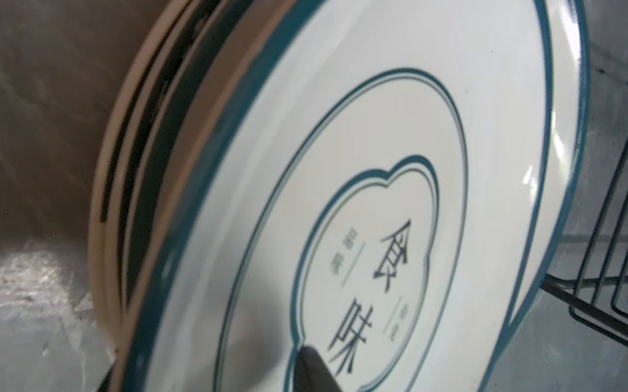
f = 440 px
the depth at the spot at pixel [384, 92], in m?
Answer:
I'd say 0.113 m.
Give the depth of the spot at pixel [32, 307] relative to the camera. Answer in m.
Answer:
That's 0.113 m.
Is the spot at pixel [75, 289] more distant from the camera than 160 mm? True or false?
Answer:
False
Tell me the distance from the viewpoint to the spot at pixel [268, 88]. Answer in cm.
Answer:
Close to 7.5 cm.
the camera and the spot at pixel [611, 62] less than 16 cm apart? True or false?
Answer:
False
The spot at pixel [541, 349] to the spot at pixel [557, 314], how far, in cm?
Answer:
Straight line: 2.4 cm.
